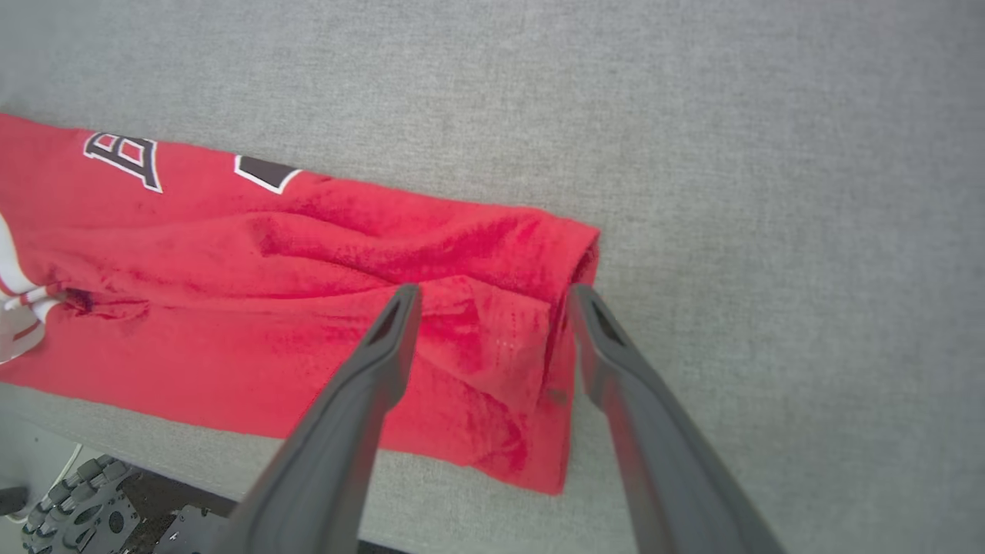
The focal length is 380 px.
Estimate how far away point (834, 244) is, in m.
0.149
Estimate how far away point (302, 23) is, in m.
0.211
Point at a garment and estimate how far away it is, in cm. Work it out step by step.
Location: (217, 262)
Endpoints: (256, 433), (305, 171)
Apparent size = sqrt((305 - 256)**2 + (433 - 171)**2) = 267 px
Physical size ~ 13.1 cm
Depth = focal length * physical size / apparent size = 380 * 13.1 / 267 = 18.6 cm
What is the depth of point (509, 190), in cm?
17.2
